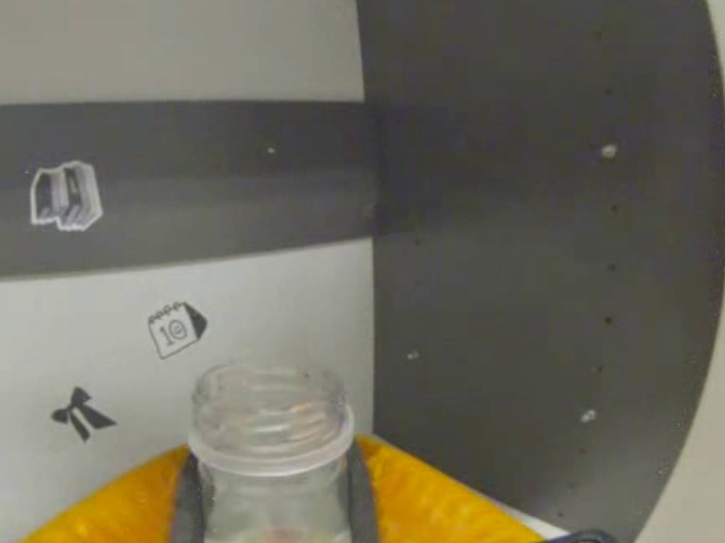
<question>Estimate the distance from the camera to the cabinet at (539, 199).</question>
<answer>The z-distance from the camera to the cabinet at (539, 199) is 29.5 cm.</answer>
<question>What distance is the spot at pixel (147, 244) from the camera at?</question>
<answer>From where the picture was taken, the spot at pixel (147, 244) is about 32.3 cm away.</answer>
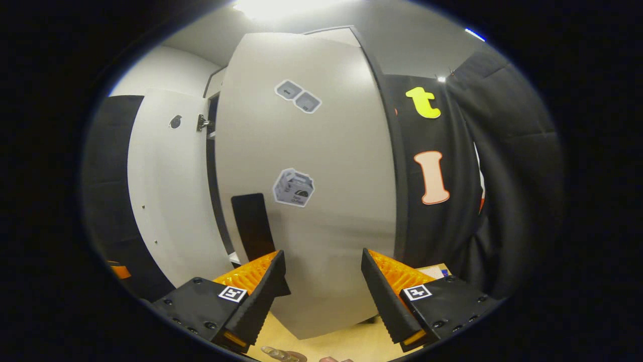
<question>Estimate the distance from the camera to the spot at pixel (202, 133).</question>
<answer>The z-distance from the camera to the spot at pixel (202, 133) is 39.9 cm.</answer>
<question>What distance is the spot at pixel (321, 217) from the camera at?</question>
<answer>From where the picture was taken, the spot at pixel (321, 217) is about 27.1 cm away.</answer>
